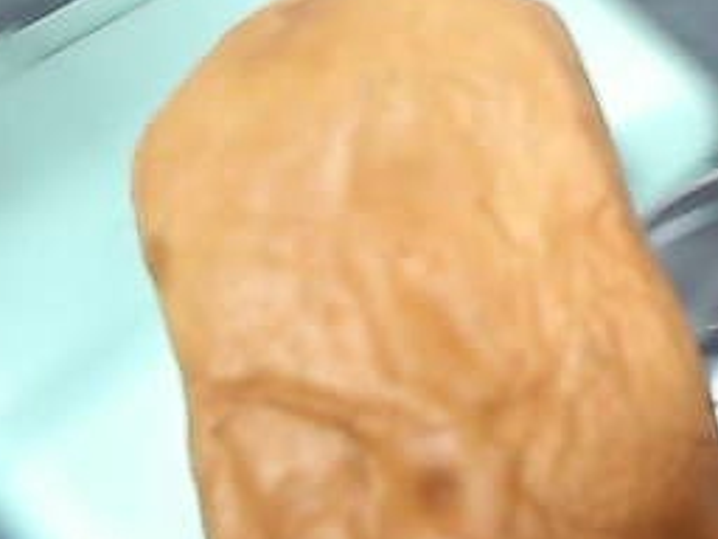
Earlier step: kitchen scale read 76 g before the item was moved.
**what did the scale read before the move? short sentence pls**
The scale read 76 g.

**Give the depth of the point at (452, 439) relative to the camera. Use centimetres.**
10.2 cm

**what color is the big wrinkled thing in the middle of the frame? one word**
Orange

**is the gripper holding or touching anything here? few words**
Can't tell, no gripper fingers visible

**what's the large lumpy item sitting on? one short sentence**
It's on a smooth pale teal surface.

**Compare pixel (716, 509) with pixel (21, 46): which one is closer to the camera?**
pixel (716, 509)

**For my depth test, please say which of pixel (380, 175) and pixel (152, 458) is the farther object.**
pixel (152, 458)

